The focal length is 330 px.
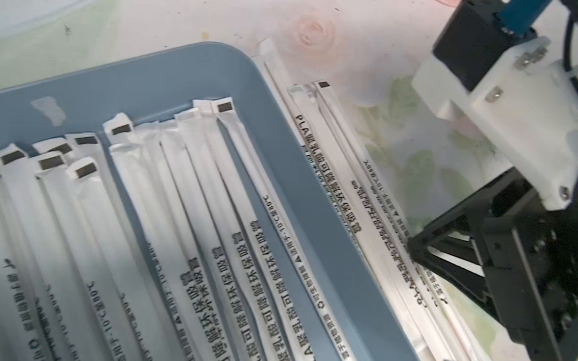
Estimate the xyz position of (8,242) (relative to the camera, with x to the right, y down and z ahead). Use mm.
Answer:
(-132, 28, 173)

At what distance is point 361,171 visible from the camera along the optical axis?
23.7cm

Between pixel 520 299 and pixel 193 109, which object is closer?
pixel 520 299

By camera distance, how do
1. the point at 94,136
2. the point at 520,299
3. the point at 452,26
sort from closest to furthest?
the point at 520,299, the point at 452,26, the point at 94,136

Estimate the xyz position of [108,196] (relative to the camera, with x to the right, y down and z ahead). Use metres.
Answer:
(-0.096, 0.008, 0.190)

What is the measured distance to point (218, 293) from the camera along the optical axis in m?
0.18

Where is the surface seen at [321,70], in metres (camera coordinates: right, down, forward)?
(0.027, -0.082, 0.260)

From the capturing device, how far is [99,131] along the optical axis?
0.20 m

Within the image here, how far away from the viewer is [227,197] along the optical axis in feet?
0.67

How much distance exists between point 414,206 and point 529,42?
13.3 cm

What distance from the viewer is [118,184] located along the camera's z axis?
0.20 metres

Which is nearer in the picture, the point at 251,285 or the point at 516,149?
the point at 516,149

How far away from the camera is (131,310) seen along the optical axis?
0.17m

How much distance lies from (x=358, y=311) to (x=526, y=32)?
15.6 centimetres

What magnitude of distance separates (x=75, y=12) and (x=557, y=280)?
0.30m

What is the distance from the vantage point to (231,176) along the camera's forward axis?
8.20 inches

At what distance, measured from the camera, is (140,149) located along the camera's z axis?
0.20m

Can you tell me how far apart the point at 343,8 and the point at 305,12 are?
38mm

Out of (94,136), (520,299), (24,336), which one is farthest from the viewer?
(94,136)

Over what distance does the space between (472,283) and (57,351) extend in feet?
0.68

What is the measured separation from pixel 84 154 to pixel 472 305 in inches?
10.45

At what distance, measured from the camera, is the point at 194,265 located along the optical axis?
0.610ft

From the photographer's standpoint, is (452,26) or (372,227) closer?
(452,26)
